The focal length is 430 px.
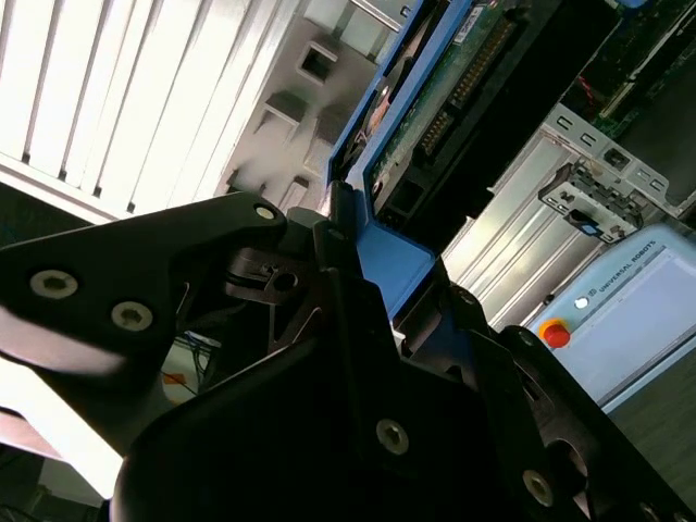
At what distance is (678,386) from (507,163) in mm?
2365

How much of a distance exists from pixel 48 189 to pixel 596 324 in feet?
2.26

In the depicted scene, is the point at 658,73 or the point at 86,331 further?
the point at 658,73

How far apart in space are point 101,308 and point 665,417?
2.61 metres

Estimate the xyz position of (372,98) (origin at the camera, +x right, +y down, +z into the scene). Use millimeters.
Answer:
(13, -85, 228)

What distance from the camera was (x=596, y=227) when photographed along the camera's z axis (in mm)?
357

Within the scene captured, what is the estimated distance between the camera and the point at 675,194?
1.105ft

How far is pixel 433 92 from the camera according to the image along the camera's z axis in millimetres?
136

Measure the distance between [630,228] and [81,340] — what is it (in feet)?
1.38

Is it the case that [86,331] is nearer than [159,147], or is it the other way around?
[86,331]

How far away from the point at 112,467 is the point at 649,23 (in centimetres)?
46.7

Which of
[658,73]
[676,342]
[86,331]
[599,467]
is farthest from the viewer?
[676,342]

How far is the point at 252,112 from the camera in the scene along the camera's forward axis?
0.44 metres

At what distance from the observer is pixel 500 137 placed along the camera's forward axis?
0.390 ft

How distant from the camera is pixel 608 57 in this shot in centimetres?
38.2

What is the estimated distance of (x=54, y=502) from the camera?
1.91 m

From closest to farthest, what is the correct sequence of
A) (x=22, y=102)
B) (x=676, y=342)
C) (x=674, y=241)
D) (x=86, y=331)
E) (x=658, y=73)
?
1. (x=86, y=331)
2. (x=658, y=73)
3. (x=22, y=102)
4. (x=674, y=241)
5. (x=676, y=342)

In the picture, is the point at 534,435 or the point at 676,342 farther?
the point at 676,342

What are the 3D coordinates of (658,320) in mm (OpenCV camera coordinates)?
(402, 80, 550)

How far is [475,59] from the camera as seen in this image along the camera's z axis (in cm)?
11.8

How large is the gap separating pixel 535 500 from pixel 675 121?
0.45 meters

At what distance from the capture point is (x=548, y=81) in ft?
0.36

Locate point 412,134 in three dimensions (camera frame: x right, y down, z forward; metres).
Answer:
(0.021, -0.040, 0.137)
